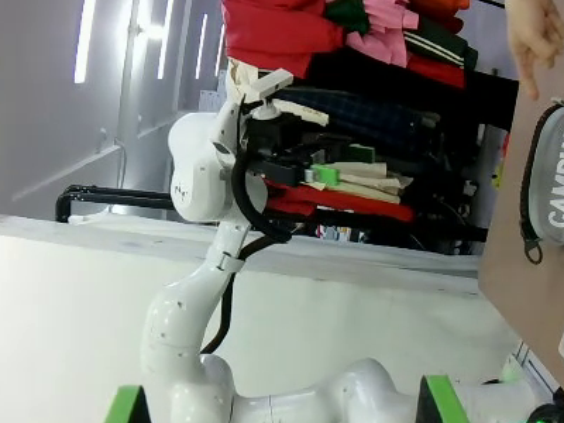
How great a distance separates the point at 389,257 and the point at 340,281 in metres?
0.45

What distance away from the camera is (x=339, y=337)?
199.9cm

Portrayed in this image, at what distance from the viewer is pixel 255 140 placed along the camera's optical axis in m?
0.71

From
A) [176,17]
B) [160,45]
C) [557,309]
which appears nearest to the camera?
[557,309]

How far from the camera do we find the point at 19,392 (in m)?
1.94

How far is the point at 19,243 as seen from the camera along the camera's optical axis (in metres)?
1.82

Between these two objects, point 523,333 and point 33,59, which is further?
point 33,59

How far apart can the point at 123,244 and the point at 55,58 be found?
1.33 metres

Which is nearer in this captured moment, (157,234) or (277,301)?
(277,301)

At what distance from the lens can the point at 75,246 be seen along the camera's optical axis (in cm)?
183.7

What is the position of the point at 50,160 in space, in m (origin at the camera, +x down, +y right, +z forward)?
(-0.308, -1.319, 2.710)

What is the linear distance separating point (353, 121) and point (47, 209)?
1.84m

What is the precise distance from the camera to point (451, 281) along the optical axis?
2.14 metres

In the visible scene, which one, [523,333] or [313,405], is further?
[313,405]

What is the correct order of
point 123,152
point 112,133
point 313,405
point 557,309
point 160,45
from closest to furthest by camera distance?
point 557,309 < point 313,405 < point 112,133 < point 123,152 < point 160,45

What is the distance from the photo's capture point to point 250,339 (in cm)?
198.0

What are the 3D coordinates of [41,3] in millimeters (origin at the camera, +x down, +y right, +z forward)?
(-1083, -1220, 2278)

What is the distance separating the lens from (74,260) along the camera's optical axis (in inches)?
72.54

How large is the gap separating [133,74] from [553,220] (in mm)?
3835

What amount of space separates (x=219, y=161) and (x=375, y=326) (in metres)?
1.46

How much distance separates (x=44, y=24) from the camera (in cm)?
236.4

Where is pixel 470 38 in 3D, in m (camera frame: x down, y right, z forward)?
(-1.187, 1.273, 3.193)

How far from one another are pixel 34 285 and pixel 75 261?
0.710 ft
